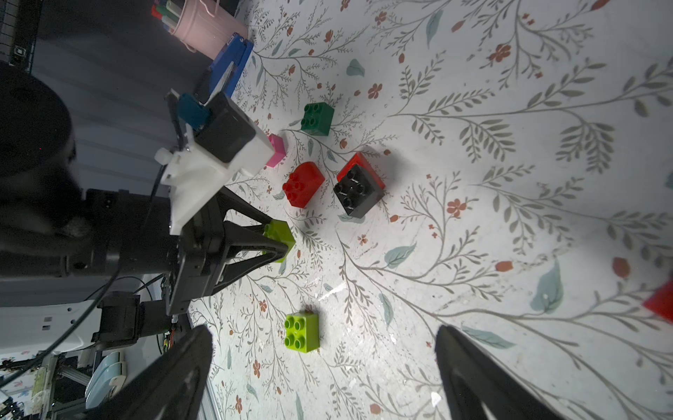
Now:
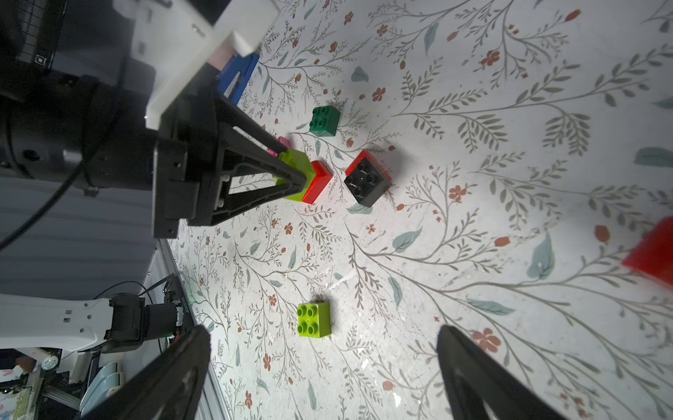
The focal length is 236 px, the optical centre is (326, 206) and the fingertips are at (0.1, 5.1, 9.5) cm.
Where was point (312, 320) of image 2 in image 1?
[299, 333]
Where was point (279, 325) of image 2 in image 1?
[268, 332]
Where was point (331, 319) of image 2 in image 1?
[320, 331]
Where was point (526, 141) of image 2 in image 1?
[537, 153]
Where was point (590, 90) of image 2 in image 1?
[616, 96]
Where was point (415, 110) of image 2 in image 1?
[413, 110]
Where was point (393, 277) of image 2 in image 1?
[384, 294]
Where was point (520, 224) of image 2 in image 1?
[525, 249]
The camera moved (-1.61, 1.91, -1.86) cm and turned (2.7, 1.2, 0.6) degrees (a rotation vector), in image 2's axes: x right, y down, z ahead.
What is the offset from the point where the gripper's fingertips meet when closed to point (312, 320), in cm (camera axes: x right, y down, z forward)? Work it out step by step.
Same point in image 1: (299, 333)
Lens distortion: small
Without the rotation = (299, 333) rotated by (-2.7, -1.2, -0.6) degrees = (295, 348)
Parallax in y = 348 - 320 = 28 px
Pixels from centre = 348 - 206 = 142 px
Depth = (focal length * move down - pixels from centre * move ahead) / parallax = (236 * 1.91 - 142 * (-1.86)) / 28 = (450.76 - (-264.12)) / 28 = 714.88 / 28 = 25.5 cm
Right of the camera ≈ -1.5 cm
Down from the camera ≈ 11.5 cm
From the fingertips = (right, down, depth) - fingertips = (-1.5, 11.5, 25.5) - (0.1, 5.1, 9.5) = (-1.6, 6.4, 16.0) cm
Between the fingers? no
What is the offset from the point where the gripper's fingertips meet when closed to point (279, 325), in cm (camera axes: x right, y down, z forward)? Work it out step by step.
Same point in image 1: (268, 332)
Lens distortion: small
Without the rotation = (268, 332) rotated by (-2.7, -1.2, -0.6) degrees = (263, 348)
Parallax in y = 348 - 325 = 23 px
Pixels from centre = 348 - 206 = 142 px
Depth = (focal length * move down - pixels from centre * move ahead) / parallax = (236 * 1.91 - 142 * (-1.86)) / 23 = (450.76 - (-264.12)) / 23 = 714.88 / 23 = 31.1 cm
Right of the camera ≈ -6.2 cm
Down from the camera ≈ 14.7 cm
From the fingertips = (right, down, depth) - fingertips = (-6.2, 14.7, 31.1) - (0.1, 5.1, 9.5) = (-6.3, 9.6, 21.6) cm
Between the fingers? no
